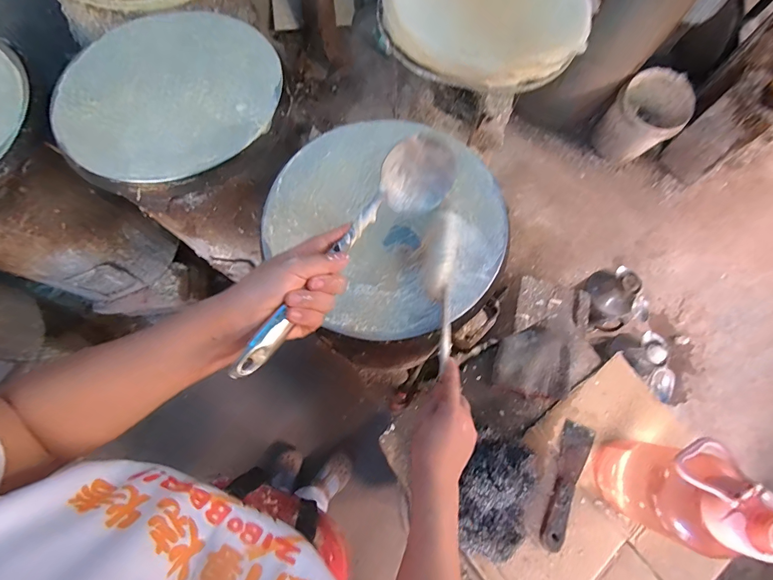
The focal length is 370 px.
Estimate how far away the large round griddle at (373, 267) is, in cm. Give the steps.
Edge pixels: (261, 230), (509, 230)
Real span: about 38.2 cm
Span in pixels = 509 - 261 = 248 px
Distance from the camera = focal length * real span / span in pixels = 370 * 38.2 / 248 = 57.0 cm
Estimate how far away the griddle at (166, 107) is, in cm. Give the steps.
Edge pixels: (51, 96), (281, 96)
Real span: about 38.3 cm
Span in pixels = 281 - 51 = 230 px
Distance from the camera = focal length * real span / span in pixels = 370 * 38.3 / 230 = 61.6 cm
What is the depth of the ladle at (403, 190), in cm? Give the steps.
Edge pixels: (427, 133), (247, 376)
Real span: about 30.7 cm
Span in pixels = sqrt((427 - 247)^2 + (376 - 133)^2) = 302 px
Distance from the camera = focal length * real span / span in pixels = 370 * 30.7 / 302 = 37.6 cm
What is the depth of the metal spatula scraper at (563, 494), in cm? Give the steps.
Edge pixels: (581, 424), (545, 548)
Real span: about 19.1 cm
Span in pixels = sqrt((581 - 545)^2 + (548 - 424)^2) = 129 px
Distance from the camera = focal length * real span / span in pixels = 370 * 19.1 / 129 = 54.8 cm
